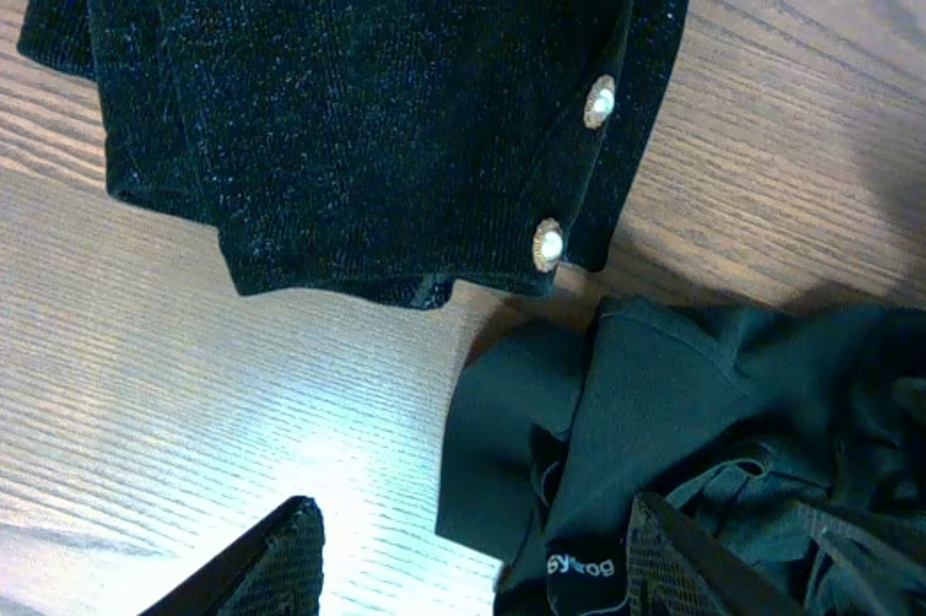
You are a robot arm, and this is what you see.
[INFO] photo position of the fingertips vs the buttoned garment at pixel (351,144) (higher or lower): Lower.
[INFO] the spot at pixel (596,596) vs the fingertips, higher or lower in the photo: Lower.
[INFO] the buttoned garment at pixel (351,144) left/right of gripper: Left.
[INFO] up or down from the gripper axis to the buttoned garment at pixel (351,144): Up.
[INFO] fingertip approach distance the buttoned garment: 21 cm.
